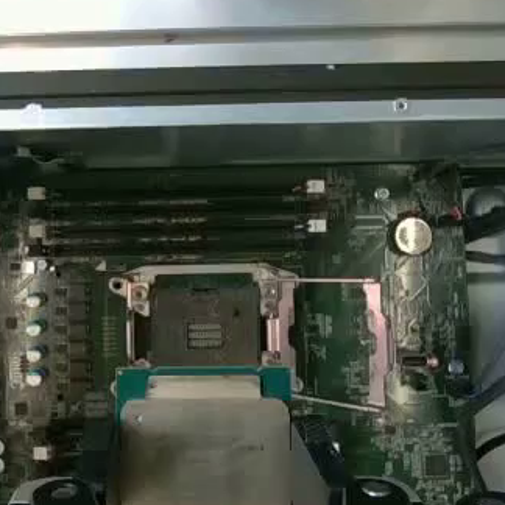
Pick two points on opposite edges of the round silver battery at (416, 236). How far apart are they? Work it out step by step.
True size: about 2.1 cm
Endpoints: (393, 236), (432, 236)
Apparent size = 432 - 393 = 39 px
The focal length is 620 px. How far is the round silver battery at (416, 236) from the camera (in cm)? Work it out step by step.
Depth = focal length * true size / apparent size = 620 * 2.1 / 39 = 33.4 cm
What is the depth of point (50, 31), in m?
0.373
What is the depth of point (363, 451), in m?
0.329
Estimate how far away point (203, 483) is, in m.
0.159
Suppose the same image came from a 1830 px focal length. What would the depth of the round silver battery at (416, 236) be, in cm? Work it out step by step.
Depth = focal length * true size / apparent size = 1830 * 2.1 / 39 = 98.5 cm
